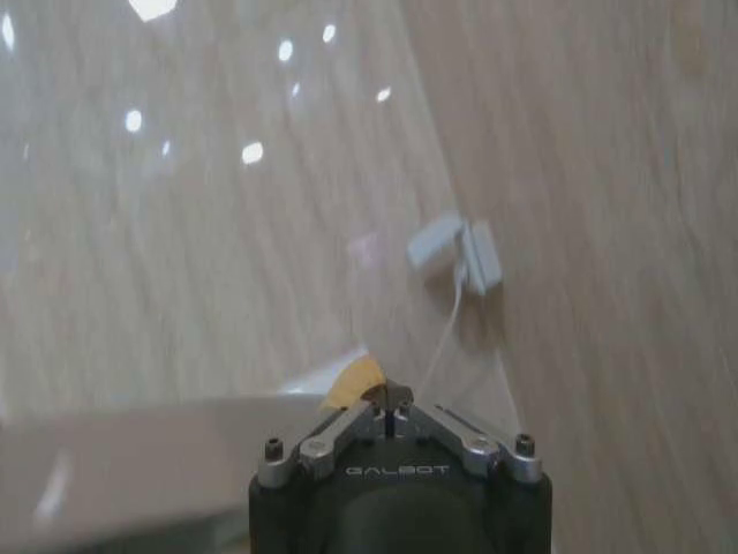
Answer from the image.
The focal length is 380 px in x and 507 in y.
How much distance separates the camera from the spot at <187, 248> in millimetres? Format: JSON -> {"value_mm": 561}
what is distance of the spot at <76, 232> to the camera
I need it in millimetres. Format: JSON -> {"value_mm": 559}
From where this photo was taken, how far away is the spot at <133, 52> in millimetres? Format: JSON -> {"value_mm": 564}
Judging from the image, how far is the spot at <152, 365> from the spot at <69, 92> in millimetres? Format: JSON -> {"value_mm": 332}
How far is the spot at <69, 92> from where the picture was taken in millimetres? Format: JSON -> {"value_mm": 560}
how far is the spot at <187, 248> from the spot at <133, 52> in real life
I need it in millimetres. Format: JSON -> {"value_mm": 239}
